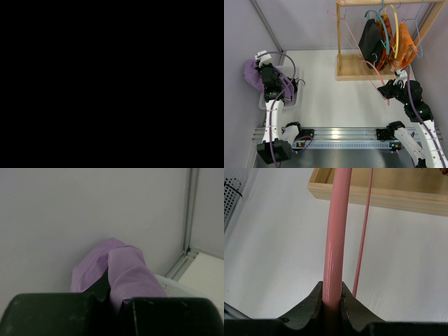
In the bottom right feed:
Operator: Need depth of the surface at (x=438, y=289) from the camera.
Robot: Around 33.5 cm.
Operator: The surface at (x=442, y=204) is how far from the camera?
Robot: Around 34.0 cm.
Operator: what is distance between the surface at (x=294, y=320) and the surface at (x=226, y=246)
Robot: Around 61.5 cm.
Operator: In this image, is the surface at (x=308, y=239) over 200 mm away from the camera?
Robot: Yes.
